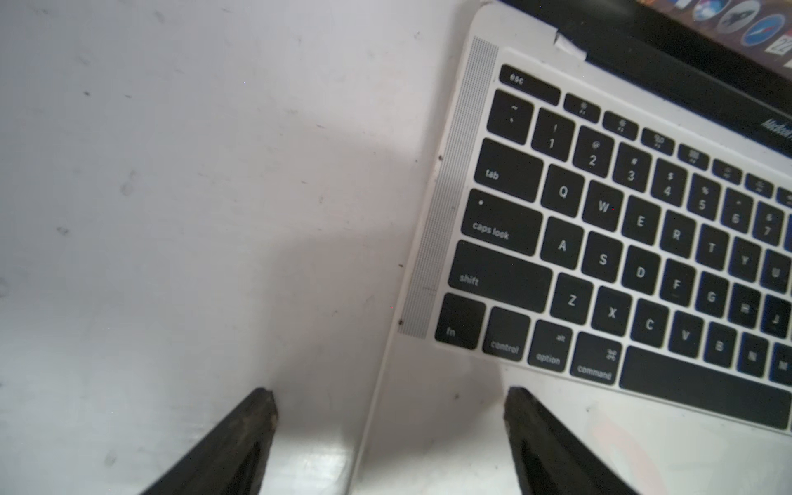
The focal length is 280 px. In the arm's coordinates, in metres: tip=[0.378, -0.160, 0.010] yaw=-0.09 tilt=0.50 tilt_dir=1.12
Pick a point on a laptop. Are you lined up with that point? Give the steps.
Laptop: pixel (595, 286)
Going straight down, the gripper lands at: (387, 387)
Error right in the picture ≈ 0.085 m
Error up in the picture ≈ 0.033 m
Picture right, in the arm's axes = (cos(yaw), sin(yaw)) = (cos(-0.09), sin(-0.09)) = (0.996, -0.090)
Picture up, in the arm's axes = (-sin(yaw), cos(yaw)) = (0.090, 0.996)
Move = error right × picture right + error up × picture up = 0.085 × (0.996, -0.090) + 0.033 × (0.090, 0.996) = (0.088, 0.025) m
Target = tip + move = (0.378, -0.160) + (0.088, 0.025) = (0.466, -0.135) m
Distance to move = √(0.088² + 0.025²) = 0.091 m
Lined up (within 0.02 m)? 0.091 ≥ 0.02, so no
